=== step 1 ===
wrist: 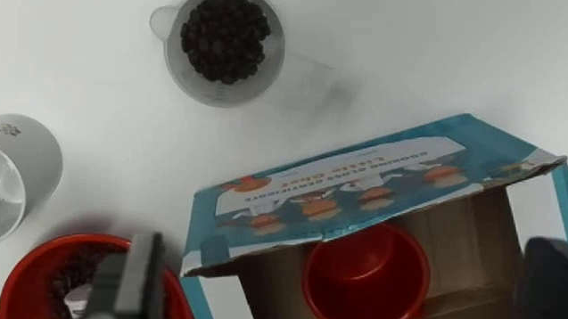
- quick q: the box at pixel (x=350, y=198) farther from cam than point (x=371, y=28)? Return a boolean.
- False
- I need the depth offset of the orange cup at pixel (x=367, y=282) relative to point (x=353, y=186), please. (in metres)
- by 0.107m
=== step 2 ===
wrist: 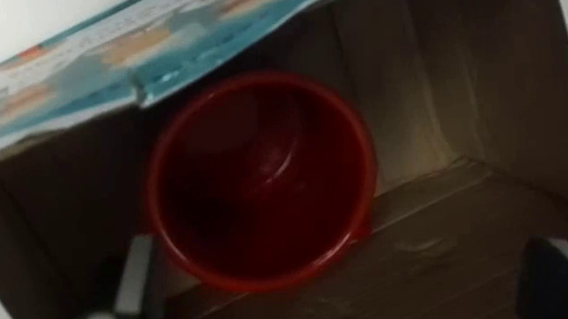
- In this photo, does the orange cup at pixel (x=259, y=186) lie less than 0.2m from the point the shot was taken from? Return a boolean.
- False
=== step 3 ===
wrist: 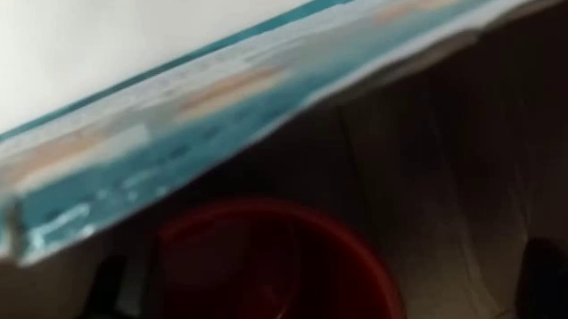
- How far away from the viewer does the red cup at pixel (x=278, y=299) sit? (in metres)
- 0.268m, roughly.
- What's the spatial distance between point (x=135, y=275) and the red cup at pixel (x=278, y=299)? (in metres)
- They're about 0.143m apart.
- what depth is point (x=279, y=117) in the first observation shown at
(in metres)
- Approximately 0.553m.
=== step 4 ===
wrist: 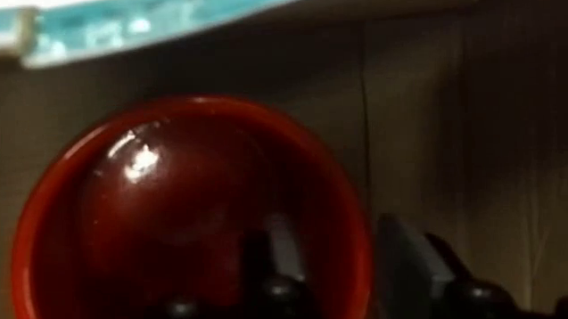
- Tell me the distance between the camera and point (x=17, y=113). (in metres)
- Approximately 0.233m.
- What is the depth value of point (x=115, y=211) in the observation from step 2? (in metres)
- Around 0.338m.
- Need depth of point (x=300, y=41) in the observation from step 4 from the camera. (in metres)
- 0.245m.
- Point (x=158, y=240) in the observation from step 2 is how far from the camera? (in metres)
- 0.149m.
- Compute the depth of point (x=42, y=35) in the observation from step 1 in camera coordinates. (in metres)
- I'd say 0.529m.
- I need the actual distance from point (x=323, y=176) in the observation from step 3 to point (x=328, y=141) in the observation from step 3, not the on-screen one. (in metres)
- About 0.014m, straight-line.
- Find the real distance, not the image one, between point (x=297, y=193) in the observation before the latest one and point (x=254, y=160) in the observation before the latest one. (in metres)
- I'd say 0.022m.
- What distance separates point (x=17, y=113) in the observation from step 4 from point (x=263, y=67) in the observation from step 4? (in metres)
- They're about 0.093m apart.
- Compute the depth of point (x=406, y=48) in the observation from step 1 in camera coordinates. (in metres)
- It's 0.542m away.
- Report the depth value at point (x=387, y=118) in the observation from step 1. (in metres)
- About 0.555m.
